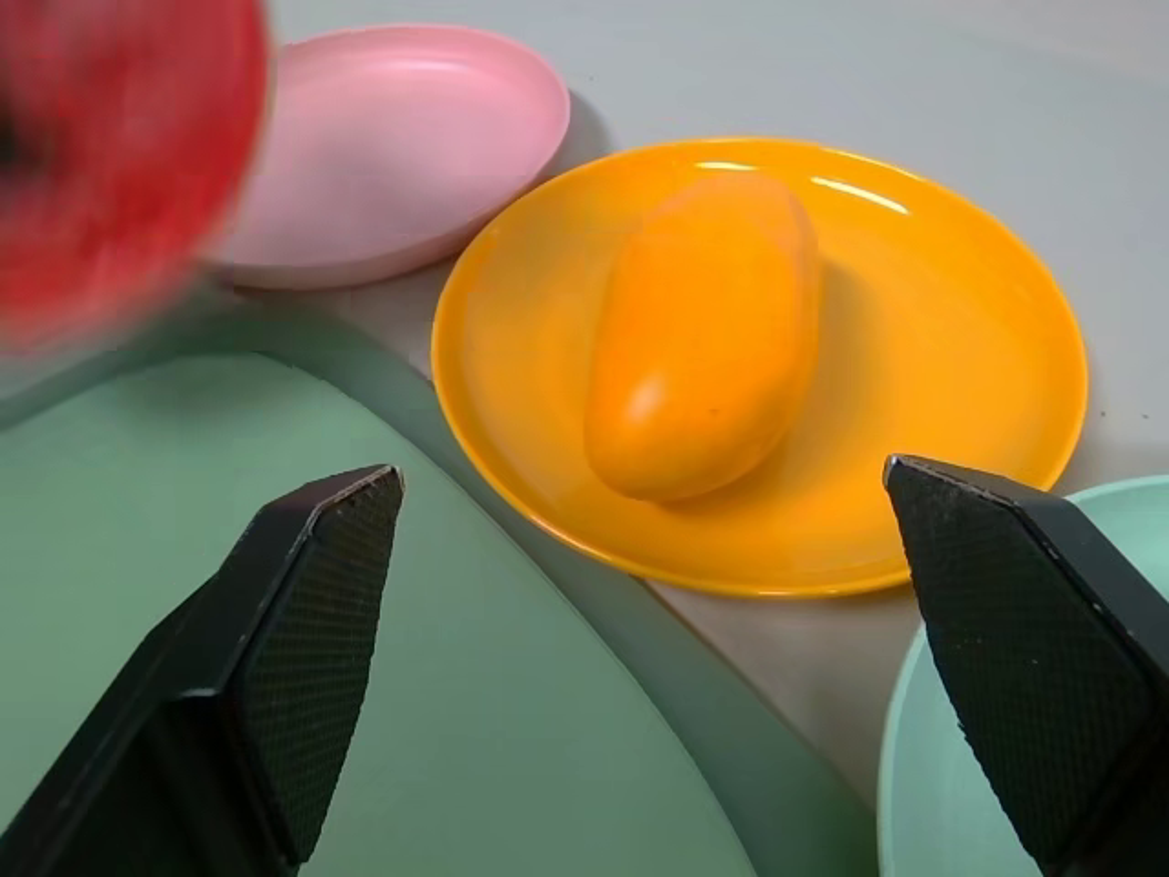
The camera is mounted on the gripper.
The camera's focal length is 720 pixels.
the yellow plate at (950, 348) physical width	18.8cm.
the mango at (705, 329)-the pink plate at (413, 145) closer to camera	The mango.
